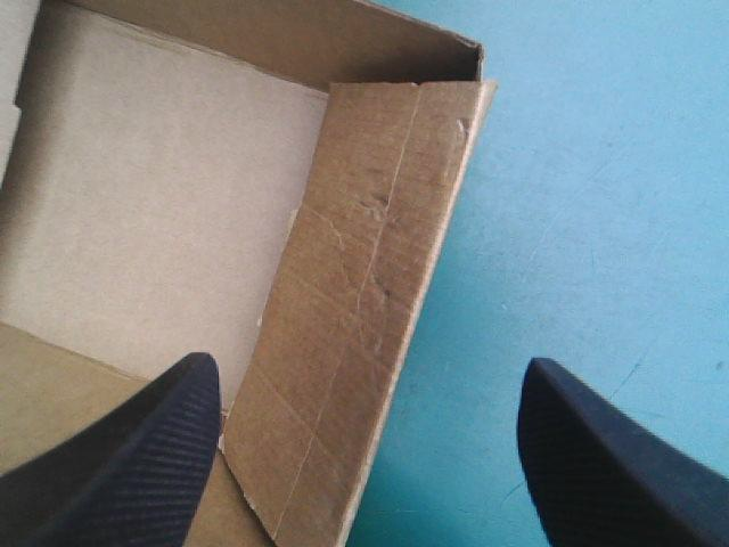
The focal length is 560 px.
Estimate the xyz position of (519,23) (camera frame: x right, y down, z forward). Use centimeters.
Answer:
(7.6, -10.9, 27.6)

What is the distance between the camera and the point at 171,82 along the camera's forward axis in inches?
11.17

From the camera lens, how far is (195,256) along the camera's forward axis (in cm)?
28.5

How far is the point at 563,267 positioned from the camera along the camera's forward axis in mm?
278

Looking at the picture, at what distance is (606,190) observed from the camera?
274 millimetres

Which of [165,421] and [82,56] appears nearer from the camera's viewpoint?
[165,421]

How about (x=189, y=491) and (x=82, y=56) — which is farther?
(x=82, y=56)

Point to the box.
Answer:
[353, 285]

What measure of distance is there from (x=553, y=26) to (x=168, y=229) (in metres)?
0.214

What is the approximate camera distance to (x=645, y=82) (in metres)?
0.270

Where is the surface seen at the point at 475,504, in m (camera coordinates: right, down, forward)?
(0.056, 0.128, 0.283)

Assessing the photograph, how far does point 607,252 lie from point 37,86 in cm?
29.8

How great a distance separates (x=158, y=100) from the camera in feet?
0.934

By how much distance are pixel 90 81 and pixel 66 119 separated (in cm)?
2.3

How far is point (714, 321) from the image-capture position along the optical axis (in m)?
0.269

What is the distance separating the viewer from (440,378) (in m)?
0.284

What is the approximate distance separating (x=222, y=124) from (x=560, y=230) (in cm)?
17.6
